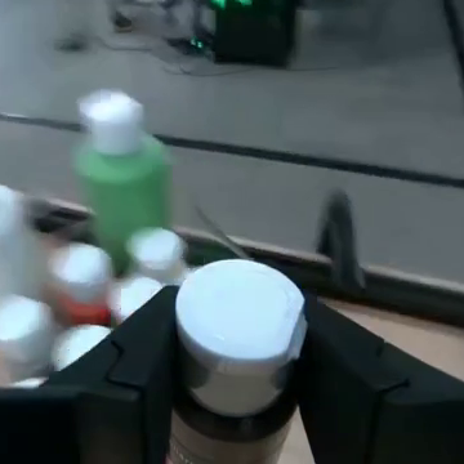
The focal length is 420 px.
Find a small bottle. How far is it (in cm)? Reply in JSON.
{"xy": [80, 266], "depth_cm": 22.5}
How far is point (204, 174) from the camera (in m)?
1.894
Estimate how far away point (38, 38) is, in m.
3.193
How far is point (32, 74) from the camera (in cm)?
275.5
